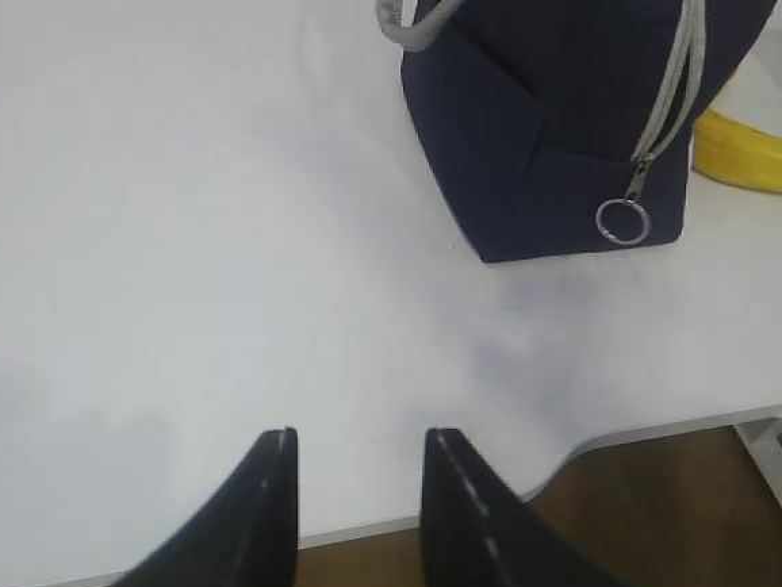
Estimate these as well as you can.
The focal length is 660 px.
Q1. left/right + up/down from the gripper axis to the zipper at (687,57)
Answer in inches. Return JSON. Use signs: + is right and down.
A1. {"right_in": 6.4, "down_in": -2.6}

Q2. How much approach distance remains between the fingertips and the bag at (555,108)? Answer in inches. Return JSON.
A2. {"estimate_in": 10.1}

Q3. what's the side-to-side gap from the fingers to the grey strap at (417,37)
Answer in inches. Return JSON. Count right as positive.
A3. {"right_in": 1.4}

Q4. Depth estimate for the zipper at (687,57), please. Answer in inches. Return JSON.
A4. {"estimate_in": 13.0}

Q5. Which horizontal and vertical shift centers the end effector on the bag at (555,108)? Answer in inches. Return JSON. Positive means right and down.
A5. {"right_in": 4.0, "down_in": -1.7}

